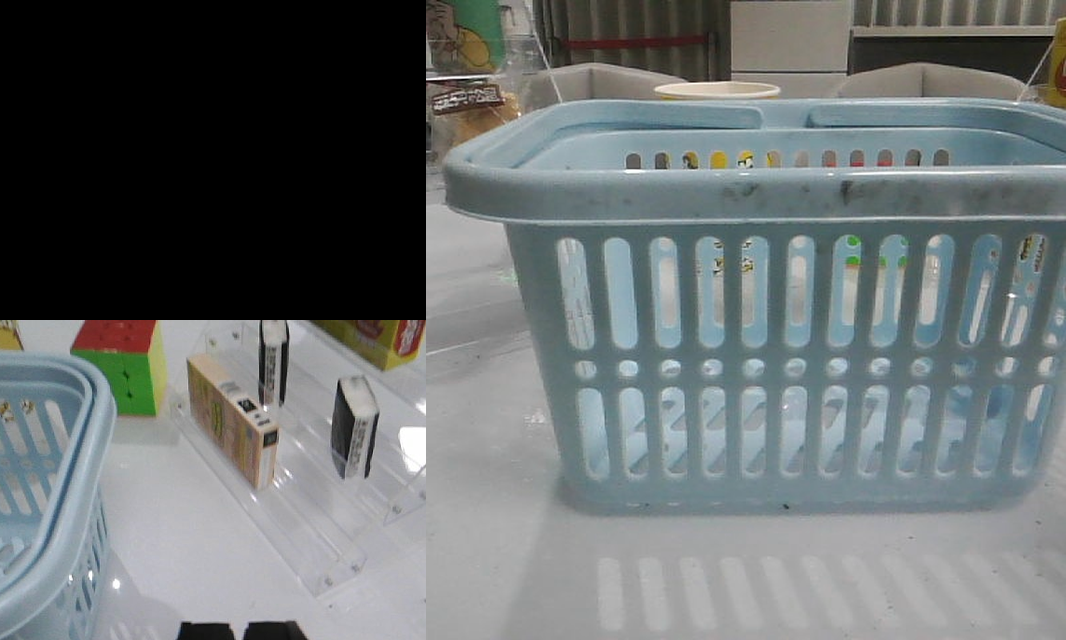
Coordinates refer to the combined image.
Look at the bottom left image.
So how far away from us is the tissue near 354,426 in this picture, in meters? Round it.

From where the picture was taken, the tissue near 354,426 is about 0.37 meters away.

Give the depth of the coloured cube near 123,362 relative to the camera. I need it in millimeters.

In this image, the depth of the coloured cube near 123,362 is roughly 521 millimeters.

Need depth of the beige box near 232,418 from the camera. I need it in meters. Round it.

The depth of the beige box near 232,418 is 0.47 meters.

